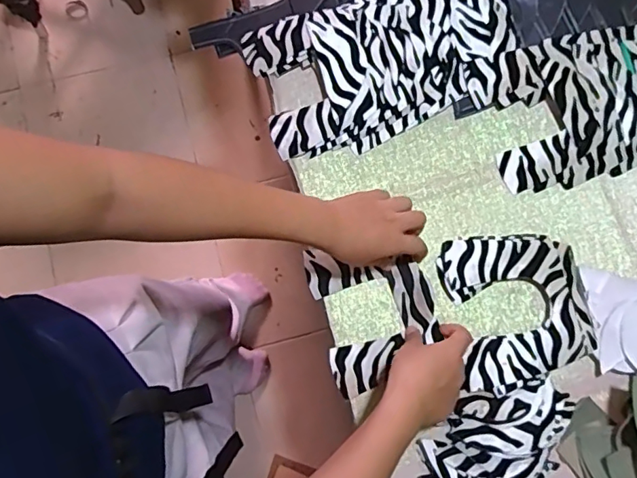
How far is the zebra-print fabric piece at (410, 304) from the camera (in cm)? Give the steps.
Edge pixels: (311, 249), (351, 399)
True size ≈ 16.5 cm
Size in pixels = √((351 − 311)² + (399 − 249)²) = 155 px
Focal length ≈ 520 px
Depth = focal length × true size ÷ size in pixels = 520 × 16.5 ÷ 155 = 55.4 cm
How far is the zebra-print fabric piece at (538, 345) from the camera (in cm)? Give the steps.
Edge pixels: (470, 237), (507, 393)
True size ≈ 16.8 cm
Size in pixels = √((507 − 470)² + (393 − 237)²) = 160 px
Depth = focal length × true size ÷ size in pixels = 520 × 16.8 ÷ 160 = 54.6 cm
